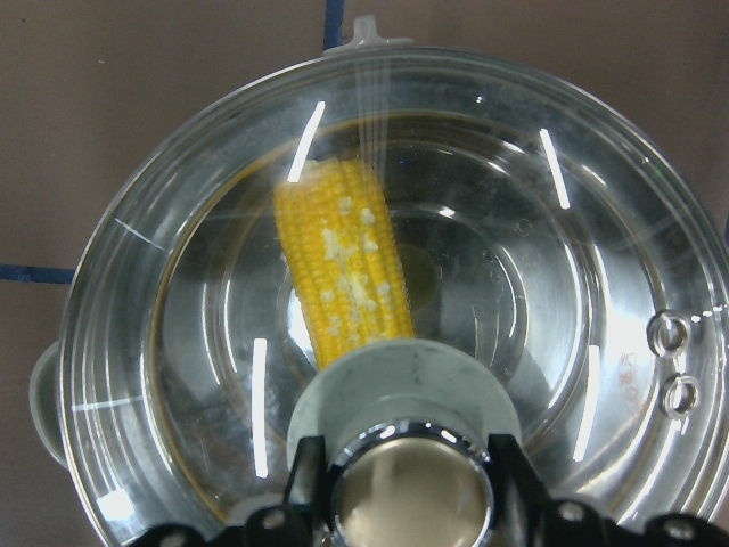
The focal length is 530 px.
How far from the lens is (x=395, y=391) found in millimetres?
149

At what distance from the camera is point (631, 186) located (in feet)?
0.594

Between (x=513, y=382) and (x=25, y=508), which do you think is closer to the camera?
(x=513, y=382)

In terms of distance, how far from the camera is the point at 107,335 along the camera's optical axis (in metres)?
0.194

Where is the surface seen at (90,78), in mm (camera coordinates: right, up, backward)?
(-163, 111, -304)

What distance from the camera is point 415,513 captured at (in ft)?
0.429

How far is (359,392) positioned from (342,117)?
101 mm

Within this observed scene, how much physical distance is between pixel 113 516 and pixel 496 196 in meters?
0.206

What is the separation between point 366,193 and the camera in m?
0.227

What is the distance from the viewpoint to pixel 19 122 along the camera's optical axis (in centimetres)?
31.2

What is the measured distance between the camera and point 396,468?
0.131 metres

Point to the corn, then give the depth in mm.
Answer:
[343,262], 229 mm

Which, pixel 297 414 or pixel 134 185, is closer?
pixel 297 414

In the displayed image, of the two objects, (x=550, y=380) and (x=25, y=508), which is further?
(x=25, y=508)

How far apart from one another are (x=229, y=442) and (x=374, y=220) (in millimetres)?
124

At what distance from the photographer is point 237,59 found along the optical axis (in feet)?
0.979

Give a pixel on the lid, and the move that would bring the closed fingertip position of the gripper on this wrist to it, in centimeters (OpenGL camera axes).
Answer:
(570,286), offset (8.6, 5.2, -9.5)

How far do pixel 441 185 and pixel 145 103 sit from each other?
182mm

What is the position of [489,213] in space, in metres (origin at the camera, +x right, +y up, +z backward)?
(0.058, 0.028, -0.261)
